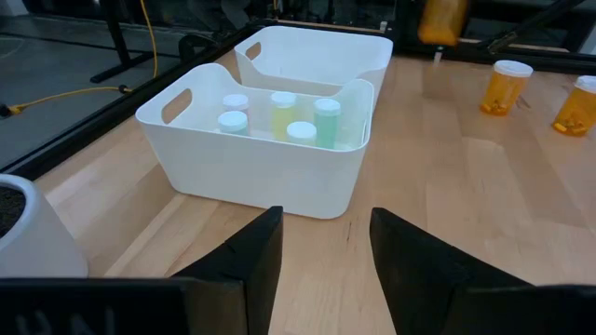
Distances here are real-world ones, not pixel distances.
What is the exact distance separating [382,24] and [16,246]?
80.1 centimetres

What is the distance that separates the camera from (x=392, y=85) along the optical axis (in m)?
0.503

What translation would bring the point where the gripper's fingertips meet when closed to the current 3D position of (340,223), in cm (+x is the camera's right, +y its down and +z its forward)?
(2.5, 2.8, 15.6)

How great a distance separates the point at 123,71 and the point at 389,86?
2.571 m

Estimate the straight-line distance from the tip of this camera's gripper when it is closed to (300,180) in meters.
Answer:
0.130

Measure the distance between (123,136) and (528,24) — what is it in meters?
0.691

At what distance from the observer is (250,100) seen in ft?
1.149

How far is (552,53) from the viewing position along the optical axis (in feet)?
1.941

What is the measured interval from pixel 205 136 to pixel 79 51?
333.3 centimetres

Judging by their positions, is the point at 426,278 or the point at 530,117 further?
the point at 530,117

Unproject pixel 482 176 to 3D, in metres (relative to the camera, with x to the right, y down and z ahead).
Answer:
(0.197, 0.006, 0.323)

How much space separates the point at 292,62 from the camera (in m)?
0.489

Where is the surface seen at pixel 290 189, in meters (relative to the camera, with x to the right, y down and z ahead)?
(-0.009, 0.016, 0.249)

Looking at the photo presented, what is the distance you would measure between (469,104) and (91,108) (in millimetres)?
2213

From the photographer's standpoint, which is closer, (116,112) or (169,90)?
(169,90)

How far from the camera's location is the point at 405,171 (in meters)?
0.325

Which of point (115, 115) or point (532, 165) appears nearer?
point (532, 165)

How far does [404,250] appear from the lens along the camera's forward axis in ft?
0.250

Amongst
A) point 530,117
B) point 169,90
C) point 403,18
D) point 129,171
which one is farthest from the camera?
point 403,18

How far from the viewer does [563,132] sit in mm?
395

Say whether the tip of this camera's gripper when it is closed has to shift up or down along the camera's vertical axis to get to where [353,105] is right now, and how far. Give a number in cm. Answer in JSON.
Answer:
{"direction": "up", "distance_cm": 8.8}

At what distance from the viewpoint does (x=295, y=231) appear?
258 millimetres

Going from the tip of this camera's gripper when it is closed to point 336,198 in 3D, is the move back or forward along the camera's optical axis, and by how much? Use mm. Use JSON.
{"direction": "forward", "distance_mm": 141}

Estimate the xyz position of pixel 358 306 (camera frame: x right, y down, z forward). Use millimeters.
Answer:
(40, 94, 208)

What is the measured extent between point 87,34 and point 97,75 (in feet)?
4.137

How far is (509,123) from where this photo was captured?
1.358 feet

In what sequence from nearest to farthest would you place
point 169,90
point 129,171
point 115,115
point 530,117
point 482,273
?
point 482,273
point 169,90
point 129,171
point 115,115
point 530,117
